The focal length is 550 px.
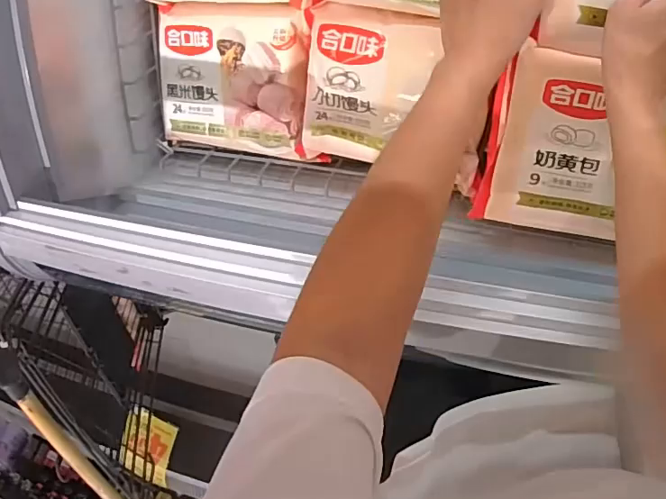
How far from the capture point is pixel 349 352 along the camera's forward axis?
0.30m

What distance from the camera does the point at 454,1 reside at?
40.2cm

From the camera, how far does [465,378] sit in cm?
69.7

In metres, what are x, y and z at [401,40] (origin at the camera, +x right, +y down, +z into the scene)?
(0.063, -0.215, 0.537)

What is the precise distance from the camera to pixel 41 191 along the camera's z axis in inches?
21.91

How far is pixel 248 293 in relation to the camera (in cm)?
48.5

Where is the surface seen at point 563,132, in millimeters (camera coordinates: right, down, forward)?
(218, -115, 488)

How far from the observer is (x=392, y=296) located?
31.7 cm

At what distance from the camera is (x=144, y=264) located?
1.607 ft

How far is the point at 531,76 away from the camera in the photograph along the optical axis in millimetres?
457

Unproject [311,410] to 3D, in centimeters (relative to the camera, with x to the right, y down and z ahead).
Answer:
(-1.2, 7.6, 25.7)

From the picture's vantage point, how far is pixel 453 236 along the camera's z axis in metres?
0.66
